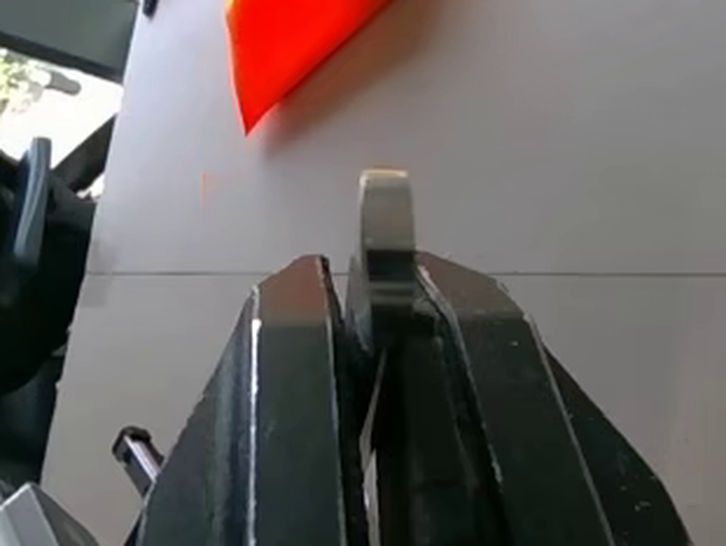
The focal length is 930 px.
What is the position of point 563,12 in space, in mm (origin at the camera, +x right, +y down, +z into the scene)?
(78, -101, 362)

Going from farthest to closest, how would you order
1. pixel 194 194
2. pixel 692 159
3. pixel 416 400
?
pixel 194 194 → pixel 692 159 → pixel 416 400

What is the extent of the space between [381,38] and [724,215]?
222 millimetres

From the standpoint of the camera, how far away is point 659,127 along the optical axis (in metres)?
0.316

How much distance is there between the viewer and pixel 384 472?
78 millimetres

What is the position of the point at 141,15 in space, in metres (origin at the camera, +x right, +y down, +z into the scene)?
(-0.190, -0.222, 0.770)

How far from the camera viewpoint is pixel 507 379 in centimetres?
7.2

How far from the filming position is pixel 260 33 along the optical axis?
48.4cm

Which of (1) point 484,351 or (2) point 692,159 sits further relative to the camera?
(2) point 692,159

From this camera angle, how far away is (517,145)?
368mm

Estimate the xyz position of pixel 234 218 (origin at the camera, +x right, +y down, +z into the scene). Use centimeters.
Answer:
(-7.8, -3.3, 55.4)

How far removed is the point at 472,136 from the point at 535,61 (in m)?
0.042

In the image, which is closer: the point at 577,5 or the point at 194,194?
the point at 577,5

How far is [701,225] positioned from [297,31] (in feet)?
0.805

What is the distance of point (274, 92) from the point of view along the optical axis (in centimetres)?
50.0

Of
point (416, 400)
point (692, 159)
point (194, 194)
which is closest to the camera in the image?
point (416, 400)

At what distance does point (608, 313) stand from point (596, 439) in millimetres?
257

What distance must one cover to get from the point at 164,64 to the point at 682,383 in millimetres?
538

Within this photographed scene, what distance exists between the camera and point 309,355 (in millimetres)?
75

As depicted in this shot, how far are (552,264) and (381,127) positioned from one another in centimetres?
13.9

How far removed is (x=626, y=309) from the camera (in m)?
0.313

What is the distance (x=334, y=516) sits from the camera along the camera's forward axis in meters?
0.061

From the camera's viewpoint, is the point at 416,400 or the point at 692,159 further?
the point at 692,159
